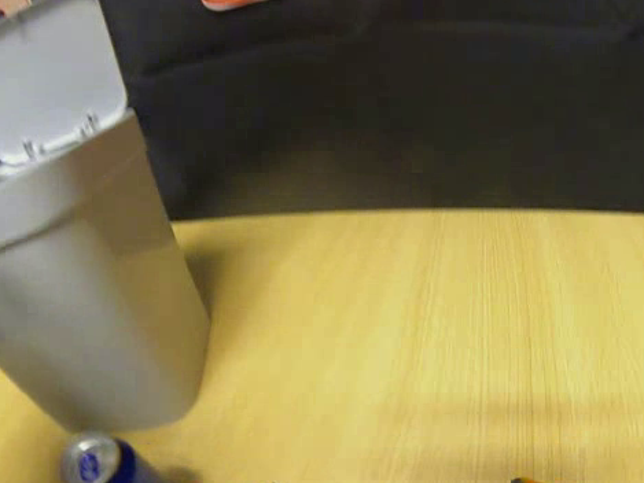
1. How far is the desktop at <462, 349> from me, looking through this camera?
35 centimetres, roughly.
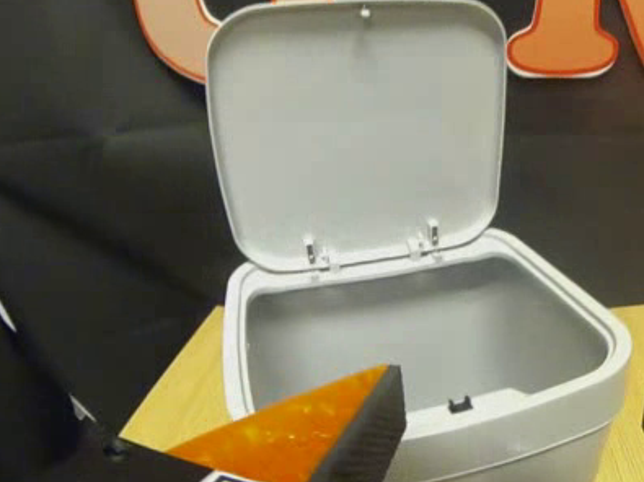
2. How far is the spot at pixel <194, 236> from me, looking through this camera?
75 centimetres, roughly.
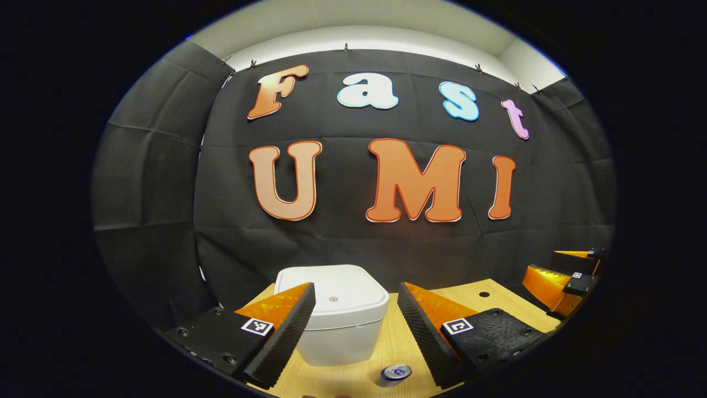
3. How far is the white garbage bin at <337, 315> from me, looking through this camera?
24 centimetres, roughly.
